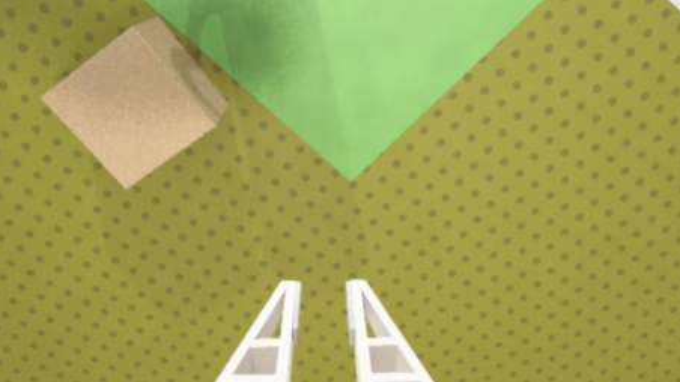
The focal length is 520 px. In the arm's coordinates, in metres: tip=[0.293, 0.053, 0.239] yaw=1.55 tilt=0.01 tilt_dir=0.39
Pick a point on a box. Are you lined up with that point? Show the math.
Box: at (137, 101)
Spot straight below the gripper: (321, 59)
Gap right in the picture ≈ -0.140 m
Gap up in the picture ≈ -0.021 m
Picture right, in the arm's axes = (cos(yaw), sin(yaw)) = (cos(1.55), sin(1.55)) = (0.021, 1.000)
Picture up, in the arm's axes = (-sin(yaw), cos(yaw)) = (-1.000, 0.021)
Move = gap right · picture right + gap up · picture up = -0.140 · (0.021, 1.000) + (-0.021) · (-1.000, 0.021) = (0.018, -0.140) m
Target = tip + move = (0.293, 0.053) + (0.018, -0.140) = (0.311, -0.087) m
Length of the move = √(0.018² + (-0.140)²) = 0.141 m
Lined up (within 0.02 m)? 0.141 ≥ 0.02, so no
